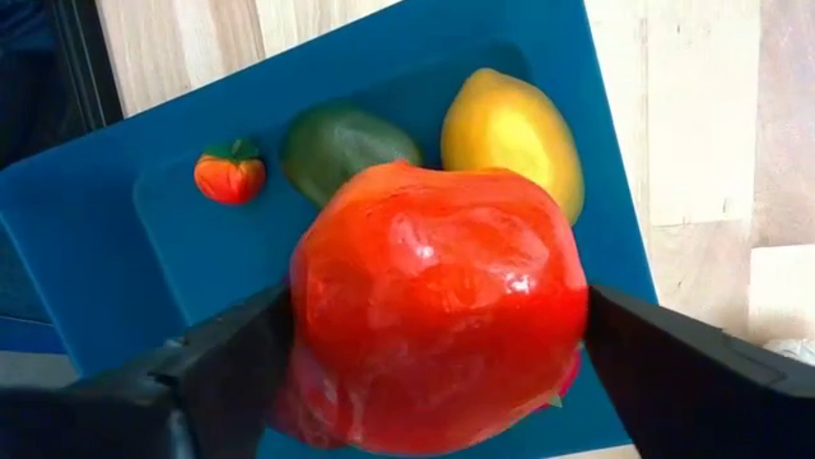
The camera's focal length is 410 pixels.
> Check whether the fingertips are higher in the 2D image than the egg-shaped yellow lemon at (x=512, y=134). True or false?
False.
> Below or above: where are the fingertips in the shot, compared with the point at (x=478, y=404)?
The fingertips appear above the point at (x=478, y=404) in the shot.
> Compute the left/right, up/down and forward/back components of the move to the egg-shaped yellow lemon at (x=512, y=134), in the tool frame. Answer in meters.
Using the gripper's own axes, the move from the fingertips to the egg-shaped yellow lemon at (x=512, y=134) is 0.030 m to the right, 0.034 m up and 0.065 m forward.
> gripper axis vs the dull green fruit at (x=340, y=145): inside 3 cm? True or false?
false
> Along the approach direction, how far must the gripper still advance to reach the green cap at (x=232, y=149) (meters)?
That'd be 0.109 m.
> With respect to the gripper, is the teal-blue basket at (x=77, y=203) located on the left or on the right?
It's left for the teal-blue basket at (x=77, y=203).
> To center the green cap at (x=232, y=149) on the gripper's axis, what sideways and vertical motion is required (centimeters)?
In the gripper's own frame, pointing the fingers straight at the green cap at (x=232, y=149) calls for a shift of 9.8 cm to the left and 2.1 cm up.
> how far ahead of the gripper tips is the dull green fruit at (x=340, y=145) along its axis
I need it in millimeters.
Estimated 81 mm.
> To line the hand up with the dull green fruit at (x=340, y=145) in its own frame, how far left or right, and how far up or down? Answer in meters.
The alignment correction needed for the dull green fruit at (x=340, y=145) in the gripper frame is 0.039 m to the left and 0.027 m up.
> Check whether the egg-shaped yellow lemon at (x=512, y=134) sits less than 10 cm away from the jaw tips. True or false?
true
